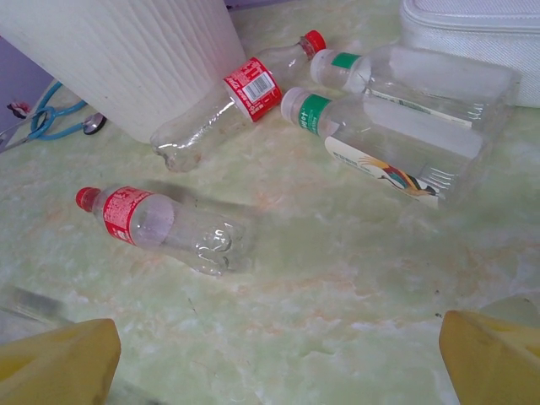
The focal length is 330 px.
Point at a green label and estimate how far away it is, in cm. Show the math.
Pixel: (315, 103)
Edge pixels: (306, 128), (318, 95)
Apparent span = sqrt((318 - 306)**2 + (128 - 95)**2) = 35 px
Real span ~ 3.6 cm
Distance from the camera = focal length * real span / apparent span = 330 * 3.6 / 35 = 33.9 cm
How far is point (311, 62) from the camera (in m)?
0.381
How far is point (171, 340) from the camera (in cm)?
32.4
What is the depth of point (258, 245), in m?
0.340
